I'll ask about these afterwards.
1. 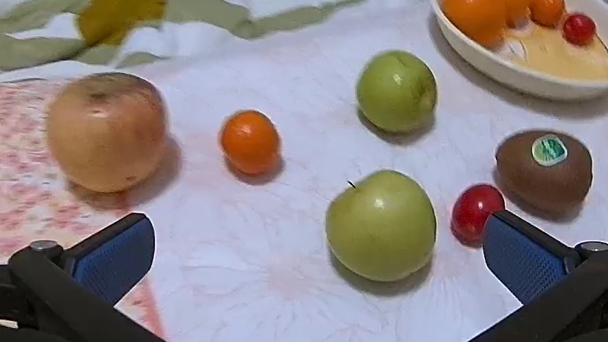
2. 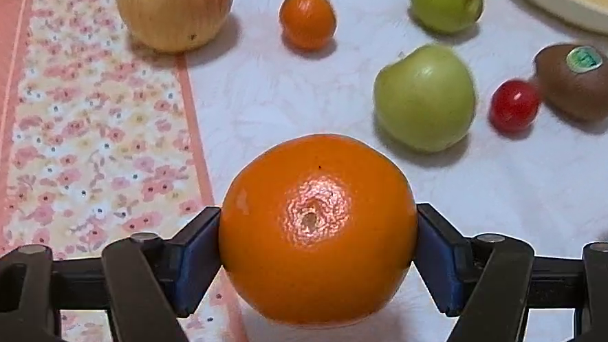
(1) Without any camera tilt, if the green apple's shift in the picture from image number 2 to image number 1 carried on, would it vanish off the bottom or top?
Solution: bottom
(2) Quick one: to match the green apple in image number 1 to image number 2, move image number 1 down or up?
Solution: up
